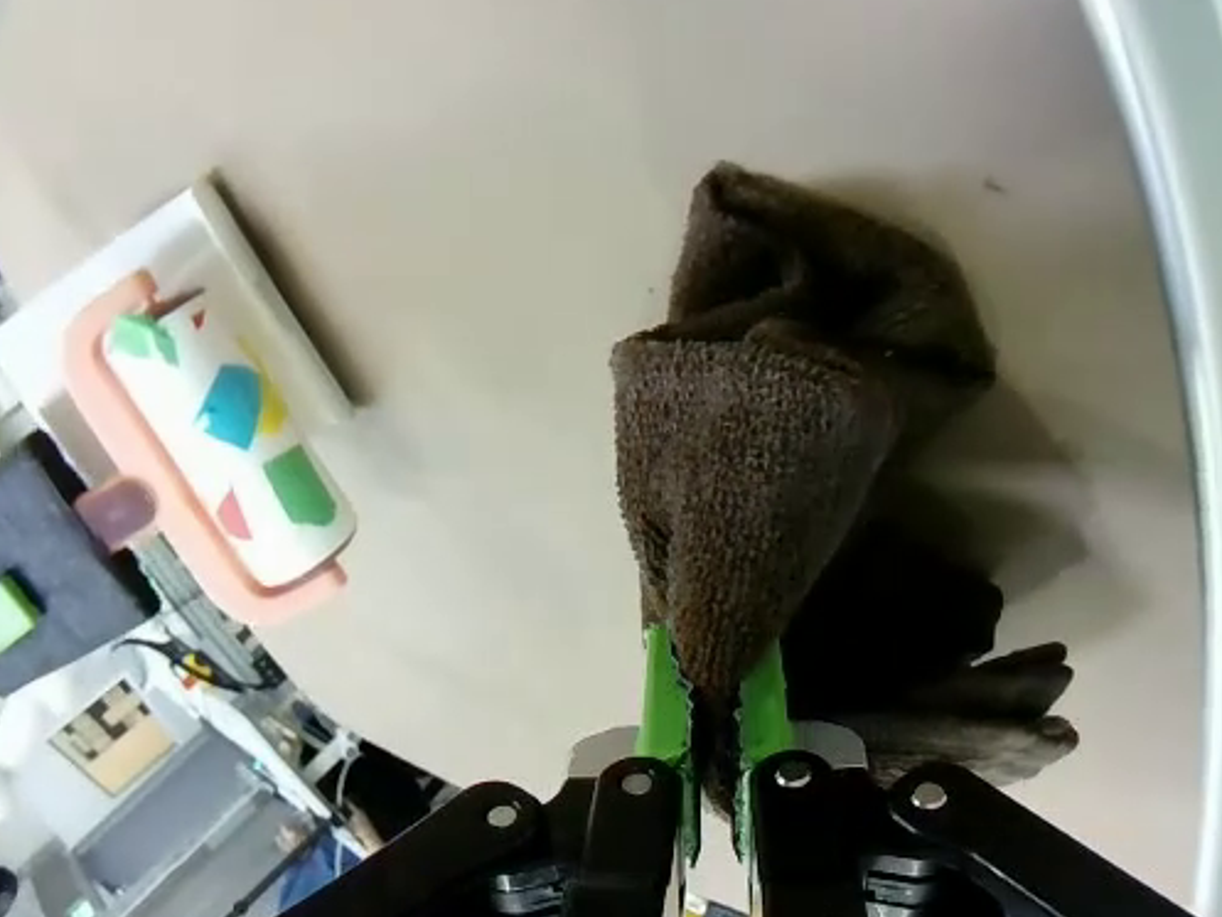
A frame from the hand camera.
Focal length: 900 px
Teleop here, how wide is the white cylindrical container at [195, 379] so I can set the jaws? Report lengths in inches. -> 1.6 in
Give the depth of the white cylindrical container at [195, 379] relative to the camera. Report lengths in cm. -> 27.1 cm
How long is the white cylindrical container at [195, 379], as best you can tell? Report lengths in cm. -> 9.7 cm
